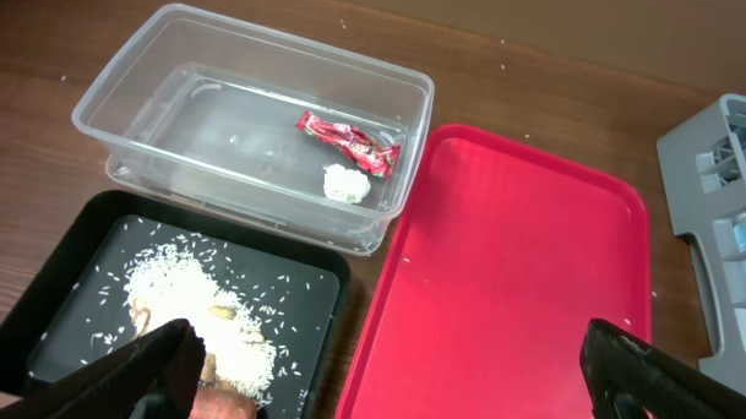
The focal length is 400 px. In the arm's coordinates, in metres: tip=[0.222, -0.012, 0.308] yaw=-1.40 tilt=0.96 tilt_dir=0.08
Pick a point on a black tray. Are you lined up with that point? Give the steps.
Black tray: pixel (74, 298)
Going straight down, the gripper lands at: (344, 393)
Gap right in the image: about -0.263 m
Gap up in the image: about 0.077 m
Image right, in the arm's axes = (cos(yaw), sin(yaw)) = (cos(-1.40), sin(-1.40)) = (0.170, -0.985)
Image up, in the arm's axes = (-sin(yaw), cos(yaw)) = (0.985, 0.170)
Move = gap right * image right + gap up * image up = -0.263 * (0.170, -0.985) + 0.077 * (0.985, 0.170) = (0.031, 0.272) m
New position = tip + move = (0.222, -0.012) + (0.031, 0.272) = (0.253, 0.260) m
Distance to move = sqrt(0.031^2 + 0.272^2) = 0.274 m
Lined up (within 0.02 m)? 0.274 >= 0.02, so no
